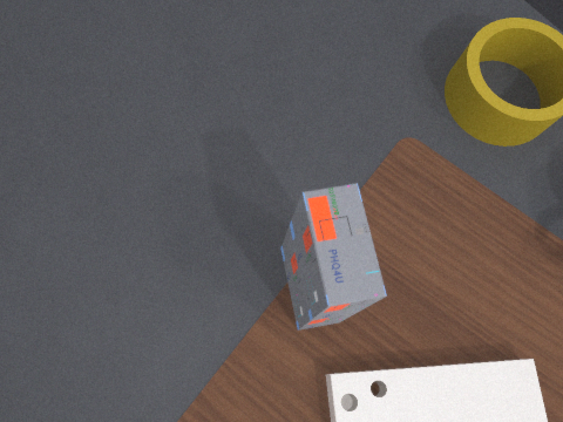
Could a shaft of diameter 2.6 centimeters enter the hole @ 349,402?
no
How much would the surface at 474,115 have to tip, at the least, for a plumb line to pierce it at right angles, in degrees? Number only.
90
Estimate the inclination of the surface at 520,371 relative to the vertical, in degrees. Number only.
90
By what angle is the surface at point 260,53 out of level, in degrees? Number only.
0
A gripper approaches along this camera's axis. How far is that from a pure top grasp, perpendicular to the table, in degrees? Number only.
18
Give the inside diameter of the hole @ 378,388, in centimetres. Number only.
1.2
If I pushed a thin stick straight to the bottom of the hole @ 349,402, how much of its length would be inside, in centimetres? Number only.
1.7
